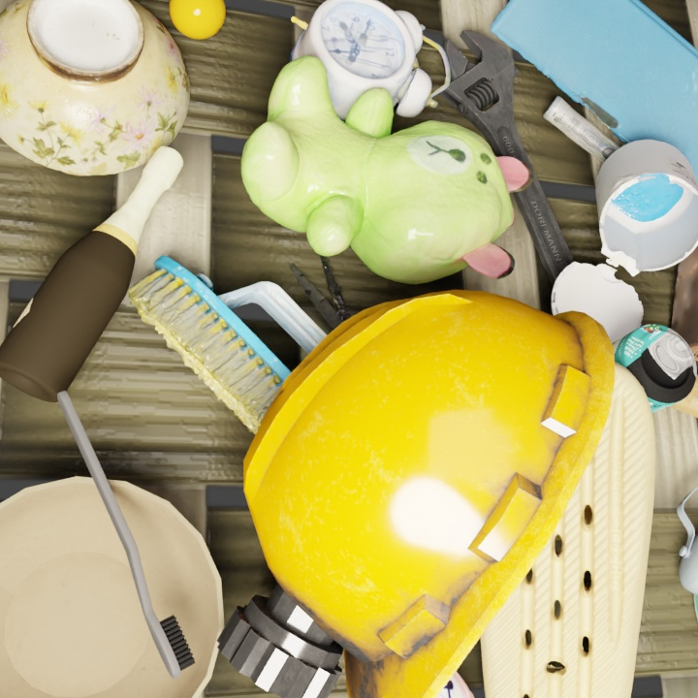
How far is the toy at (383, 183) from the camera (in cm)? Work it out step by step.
Edge pixels: (245, 141), (512, 266)
Real span across the view ≈ 20.4 cm
Span in pixels = √((512 - 245)² + (266 - 141)²) = 295 px
Focal length ≈ 890 px
Depth = focal length · real span / span in pixels = 890 · 20.4 / 295 = 61.5 cm
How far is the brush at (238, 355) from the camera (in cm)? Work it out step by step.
Edge pixels: (158, 258), (283, 384)
Real span across the view ≈ 11.4 cm
Span in pixels = √((283 - 158)² + (384 - 258)²) = 177 px
Depth = focal length · real span / span in pixels = 890 · 11.4 / 177 = 57.3 cm
